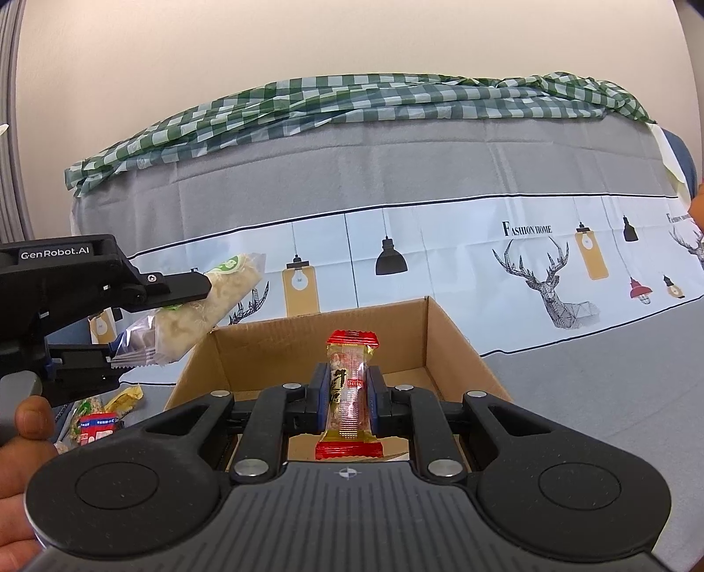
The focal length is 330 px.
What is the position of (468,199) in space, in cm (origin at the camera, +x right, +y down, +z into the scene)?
(23.1, -18.5, 58.9)

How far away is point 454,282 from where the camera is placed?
575mm

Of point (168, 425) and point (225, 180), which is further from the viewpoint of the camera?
point (225, 180)

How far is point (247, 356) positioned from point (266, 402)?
13.05 inches

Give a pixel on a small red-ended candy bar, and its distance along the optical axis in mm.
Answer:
[350, 392], 129 mm

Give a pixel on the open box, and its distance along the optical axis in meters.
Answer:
(458, 343), 0.311 meters

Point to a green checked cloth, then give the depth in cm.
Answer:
(352, 101), 55.5 cm

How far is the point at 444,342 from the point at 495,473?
30.8cm

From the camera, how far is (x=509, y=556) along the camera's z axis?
0.107 feet

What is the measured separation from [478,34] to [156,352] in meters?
0.978

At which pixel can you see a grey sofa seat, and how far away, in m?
[594, 374], 0.375 m

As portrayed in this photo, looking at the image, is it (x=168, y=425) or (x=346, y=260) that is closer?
(x=168, y=425)

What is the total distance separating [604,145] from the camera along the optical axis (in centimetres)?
59.8

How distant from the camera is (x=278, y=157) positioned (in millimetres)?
570

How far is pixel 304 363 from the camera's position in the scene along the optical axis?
409 millimetres

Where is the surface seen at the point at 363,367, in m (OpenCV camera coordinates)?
(0.006, 0.030, 0.136)

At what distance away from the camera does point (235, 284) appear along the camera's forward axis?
0.206 meters

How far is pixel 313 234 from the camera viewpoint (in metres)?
0.594

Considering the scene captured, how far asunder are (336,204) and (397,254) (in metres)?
0.146

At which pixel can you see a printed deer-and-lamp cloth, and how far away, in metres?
(440,255), 0.585 metres

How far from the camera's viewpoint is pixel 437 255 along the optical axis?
1.922 feet

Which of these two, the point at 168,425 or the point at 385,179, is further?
the point at 385,179
